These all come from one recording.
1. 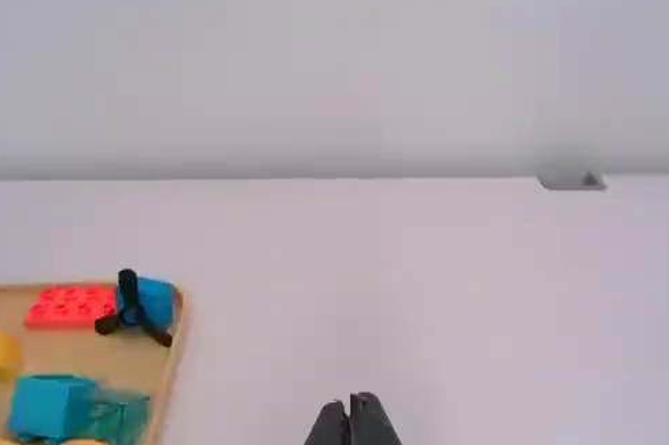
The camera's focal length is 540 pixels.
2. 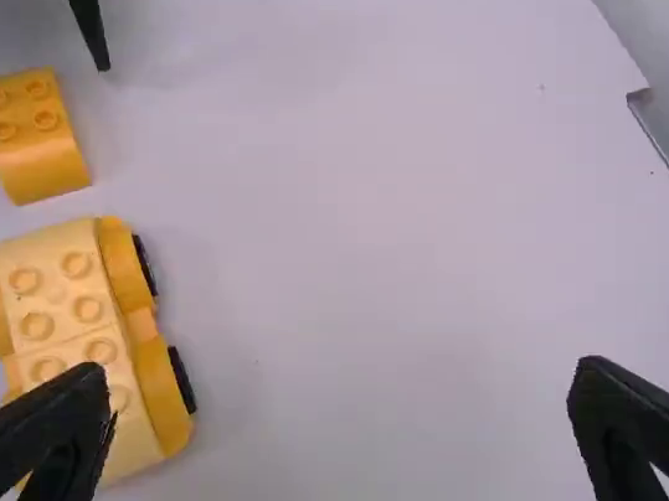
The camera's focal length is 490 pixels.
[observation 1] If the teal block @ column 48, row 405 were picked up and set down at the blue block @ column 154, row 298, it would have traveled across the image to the right.
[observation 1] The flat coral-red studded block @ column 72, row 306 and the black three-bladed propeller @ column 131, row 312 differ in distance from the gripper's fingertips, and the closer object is the black three-bladed propeller.
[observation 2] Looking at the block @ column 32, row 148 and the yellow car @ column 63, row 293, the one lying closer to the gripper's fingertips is the yellow car.
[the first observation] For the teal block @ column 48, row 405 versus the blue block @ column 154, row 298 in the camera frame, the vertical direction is down.
